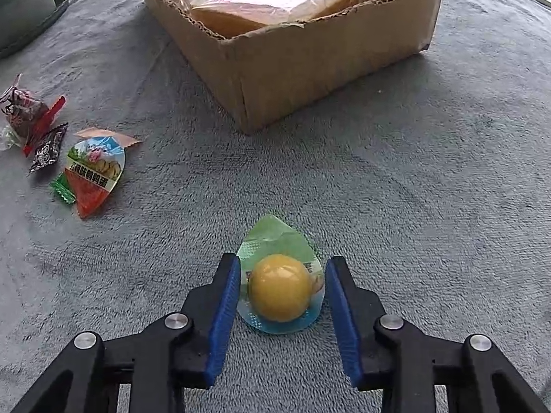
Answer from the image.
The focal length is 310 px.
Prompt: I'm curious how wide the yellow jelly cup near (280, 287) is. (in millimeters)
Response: 25

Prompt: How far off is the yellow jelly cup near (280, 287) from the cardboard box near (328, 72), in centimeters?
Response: 11

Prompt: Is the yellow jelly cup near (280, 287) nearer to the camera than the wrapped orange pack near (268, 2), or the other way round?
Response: yellow jelly cup

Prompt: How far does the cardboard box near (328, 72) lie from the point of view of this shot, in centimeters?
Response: 16

